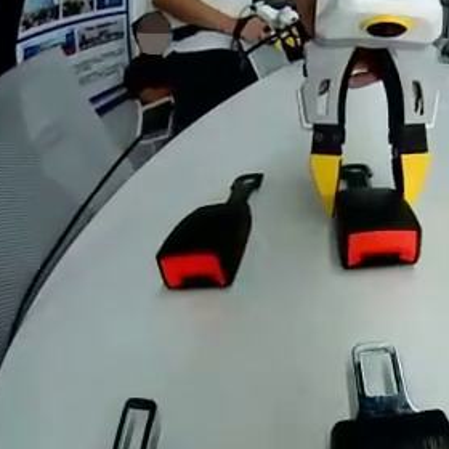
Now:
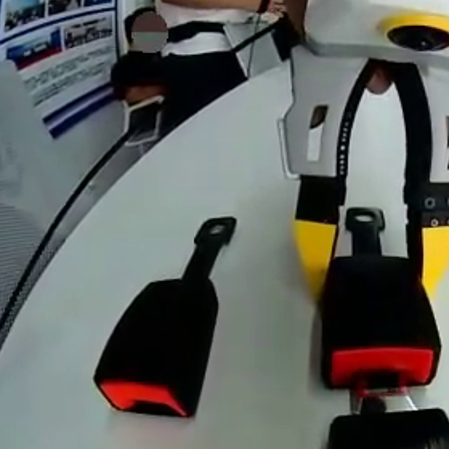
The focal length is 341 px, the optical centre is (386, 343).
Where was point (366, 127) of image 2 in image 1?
[369, 115]
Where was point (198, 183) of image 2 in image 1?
[228, 155]
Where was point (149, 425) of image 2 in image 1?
[194, 297]
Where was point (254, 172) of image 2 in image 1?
[275, 146]
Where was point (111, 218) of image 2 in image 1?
[151, 181]
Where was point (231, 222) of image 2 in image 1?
[259, 176]
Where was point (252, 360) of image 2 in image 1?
[279, 256]
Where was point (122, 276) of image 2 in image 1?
[168, 216]
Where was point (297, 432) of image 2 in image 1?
[311, 296]
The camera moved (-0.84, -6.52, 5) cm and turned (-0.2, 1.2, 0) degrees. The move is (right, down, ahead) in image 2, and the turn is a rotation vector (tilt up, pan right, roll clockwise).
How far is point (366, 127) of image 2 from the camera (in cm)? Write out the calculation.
Same point in image 1: (369, 115)
Lens distortion: too large to triangulate
Depth by eye ≈ 38.0 cm
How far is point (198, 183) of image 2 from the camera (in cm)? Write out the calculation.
Same point in image 1: (228, 155)
Lens distortion: too large to triangulate
Depth by eye ≈ 26.6 cm
